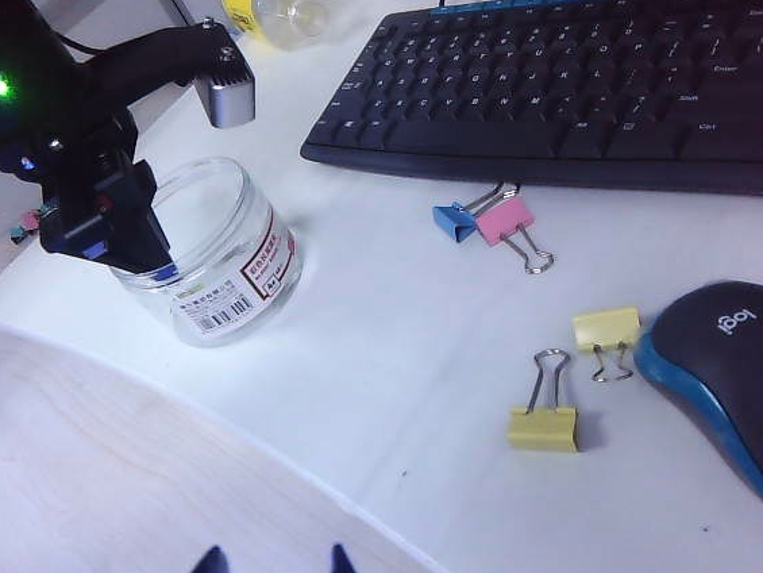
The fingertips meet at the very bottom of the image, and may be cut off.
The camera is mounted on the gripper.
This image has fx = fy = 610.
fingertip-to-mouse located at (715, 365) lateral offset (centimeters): right by 13.0
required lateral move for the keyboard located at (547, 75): right
